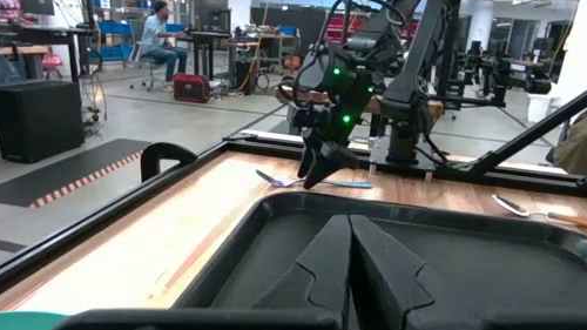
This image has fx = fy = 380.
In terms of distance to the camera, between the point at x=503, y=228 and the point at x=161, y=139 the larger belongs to the point at x=161, y=139.
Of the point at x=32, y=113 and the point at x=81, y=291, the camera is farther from the point at x=32, y=113.
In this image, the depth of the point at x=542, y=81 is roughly 143 cm.
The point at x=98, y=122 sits 418 cm from the camera.
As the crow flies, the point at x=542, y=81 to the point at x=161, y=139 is 316 cm.
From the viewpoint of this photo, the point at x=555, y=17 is 431 cm away.
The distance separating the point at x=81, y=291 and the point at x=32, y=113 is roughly 321 cm.
